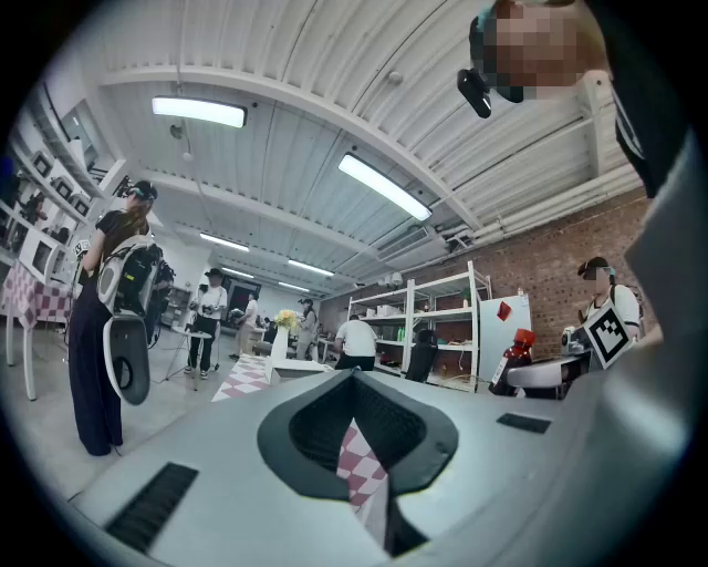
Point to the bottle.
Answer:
(516, 352)

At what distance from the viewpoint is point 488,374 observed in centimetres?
138.2

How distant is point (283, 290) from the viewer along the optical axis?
19.437ft

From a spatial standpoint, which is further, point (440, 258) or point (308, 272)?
point (308, 272)

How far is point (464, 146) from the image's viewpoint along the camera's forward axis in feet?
4.41

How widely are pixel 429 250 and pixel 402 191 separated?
1.49 meters

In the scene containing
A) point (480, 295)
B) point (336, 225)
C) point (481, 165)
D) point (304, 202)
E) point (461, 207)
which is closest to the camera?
point (481, 165)

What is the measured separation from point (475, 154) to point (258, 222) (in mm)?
3962

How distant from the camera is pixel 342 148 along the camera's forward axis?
5.422ft

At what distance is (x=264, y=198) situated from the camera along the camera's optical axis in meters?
2.56

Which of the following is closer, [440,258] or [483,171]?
[483,171]

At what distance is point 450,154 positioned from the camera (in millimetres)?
1487

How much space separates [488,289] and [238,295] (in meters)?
7.03

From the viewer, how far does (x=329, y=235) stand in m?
3.22

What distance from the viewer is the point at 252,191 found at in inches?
93.85

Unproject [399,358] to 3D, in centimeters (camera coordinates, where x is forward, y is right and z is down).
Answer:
(312.1, 90.7, 154.2)

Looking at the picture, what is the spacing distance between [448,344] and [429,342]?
0.43 metres

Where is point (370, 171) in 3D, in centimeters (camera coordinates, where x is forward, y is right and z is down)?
(152.6, 15.7, -113.6)
